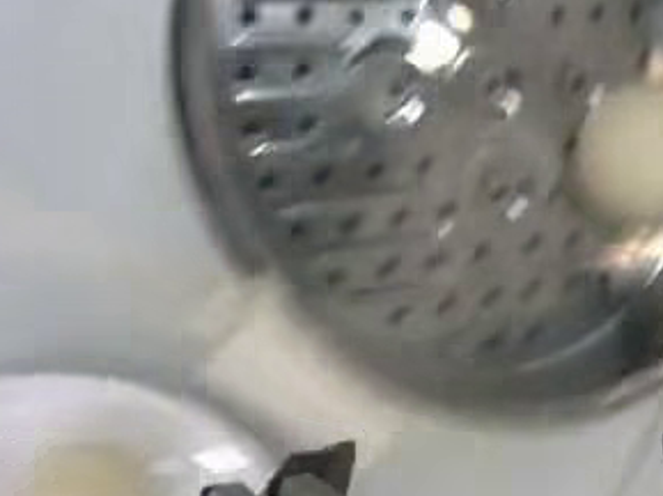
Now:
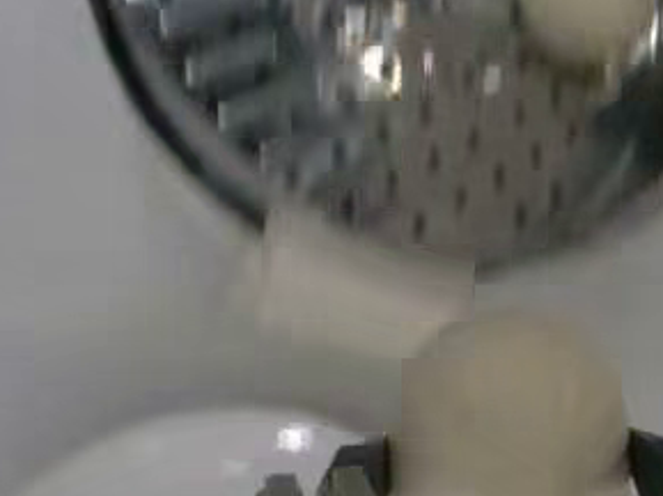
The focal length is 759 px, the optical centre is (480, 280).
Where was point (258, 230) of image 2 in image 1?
[244, 275]
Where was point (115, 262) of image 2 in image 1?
[100, 210]
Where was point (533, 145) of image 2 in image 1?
[533, 279]
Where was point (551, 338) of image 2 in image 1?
out of view
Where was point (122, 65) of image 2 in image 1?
[176, 71]
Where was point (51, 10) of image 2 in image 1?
out of view
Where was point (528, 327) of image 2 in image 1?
out of view
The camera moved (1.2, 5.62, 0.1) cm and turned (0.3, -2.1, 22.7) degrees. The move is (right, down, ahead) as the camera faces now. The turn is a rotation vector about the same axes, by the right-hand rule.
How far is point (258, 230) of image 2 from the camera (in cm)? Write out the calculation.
In image 1: (244, 275)
Lens distortion: small
With the camera's turn undone = (244, 275) rotated by (-0.3, 2.1, -22.7) degrees = (290, 364)
Disparity in y = 364 − 230 = 134 px
Pixels from centre = 364 − 280 = 84 px
Depth = (focal length × move down − pixels from centre × move ahead) ÷ disparity = (759 × 5.62 − 84 × 0.1) ÷ 134 = (4265.58 − 8.4) ÷ 134 = 4257.18 ÷ 134 = 31.8 cm
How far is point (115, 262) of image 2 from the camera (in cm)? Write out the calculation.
In image 1: (100, 210)
Lens distortion: small
With the camera's turn undone = (100, 210) rotated by (-0.3, 2.1, -22.7) degrees = (137, 359)
Disparity in y = 359 − 262 = 97 px
Pixels from centre = 359 − 280 = 79 px
Depth = (focal length × move down − pixels from centre × move ahead) ÷ disparity = (759 × 5.62 − 79 × 0.1) ÷ 97 = (4265.58 − 7.9) ÷ 97 = 4257.68 ÷ 97 = 43.9 cm
